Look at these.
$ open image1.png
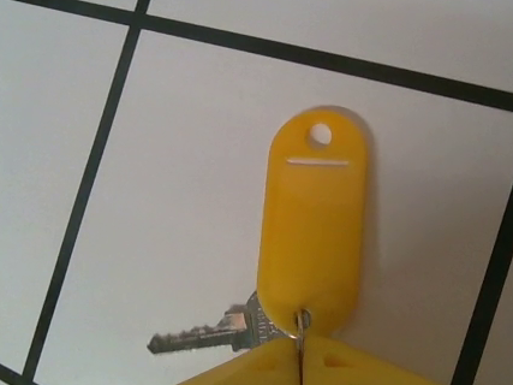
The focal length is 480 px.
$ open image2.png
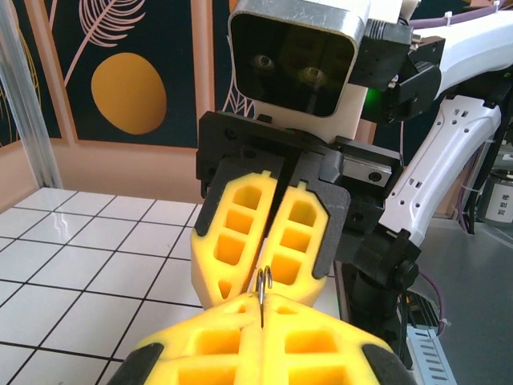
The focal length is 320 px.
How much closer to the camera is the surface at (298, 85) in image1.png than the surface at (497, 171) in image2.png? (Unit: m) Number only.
0.551

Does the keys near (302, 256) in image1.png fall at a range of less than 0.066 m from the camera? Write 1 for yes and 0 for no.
0

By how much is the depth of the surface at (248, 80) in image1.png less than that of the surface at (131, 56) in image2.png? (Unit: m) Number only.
0.559

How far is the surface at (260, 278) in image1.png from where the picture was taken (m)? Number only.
0.106

